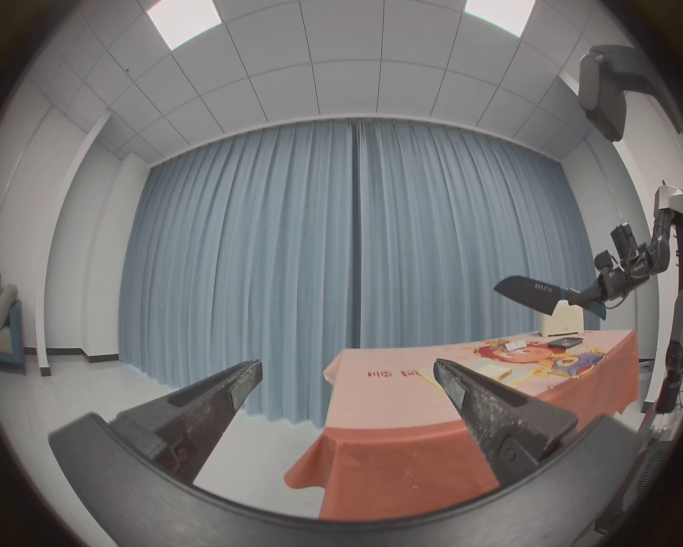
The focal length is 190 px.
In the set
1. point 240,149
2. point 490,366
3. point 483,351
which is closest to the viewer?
point 490,366

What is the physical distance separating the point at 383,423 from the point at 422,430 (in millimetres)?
59

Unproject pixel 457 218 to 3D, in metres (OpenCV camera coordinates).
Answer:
(0.967, -0.456, 1.361)

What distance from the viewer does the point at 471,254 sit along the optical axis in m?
1.307

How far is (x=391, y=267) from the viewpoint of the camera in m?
1.319

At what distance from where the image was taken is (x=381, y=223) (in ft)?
4.562

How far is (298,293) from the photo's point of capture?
4.391 ft

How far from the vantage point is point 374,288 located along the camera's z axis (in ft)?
4.258

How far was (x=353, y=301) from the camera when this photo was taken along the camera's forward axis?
130.3cm

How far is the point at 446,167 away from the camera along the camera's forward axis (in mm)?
1467

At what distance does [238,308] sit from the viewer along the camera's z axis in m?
1.343

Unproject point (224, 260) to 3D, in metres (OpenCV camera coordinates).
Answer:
(-1.006, -0.110, 1.421)

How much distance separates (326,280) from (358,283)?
23.3 cm

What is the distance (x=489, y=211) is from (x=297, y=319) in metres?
1.893

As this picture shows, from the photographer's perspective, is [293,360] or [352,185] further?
[352,185]

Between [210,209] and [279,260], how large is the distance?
38.59 inches

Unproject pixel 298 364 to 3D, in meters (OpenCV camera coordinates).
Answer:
(-0.315, 0.672, 1.250)

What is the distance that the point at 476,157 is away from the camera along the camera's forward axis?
1472 millimetres

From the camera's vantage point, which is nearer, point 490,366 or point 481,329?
point 490,366

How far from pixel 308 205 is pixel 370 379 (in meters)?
1.371

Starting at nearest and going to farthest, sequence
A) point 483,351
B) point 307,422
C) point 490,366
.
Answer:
point 490,366
point 483,351
point 307,422

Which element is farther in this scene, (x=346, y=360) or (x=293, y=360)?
(x=293, y=360)

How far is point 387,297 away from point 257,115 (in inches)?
89.77
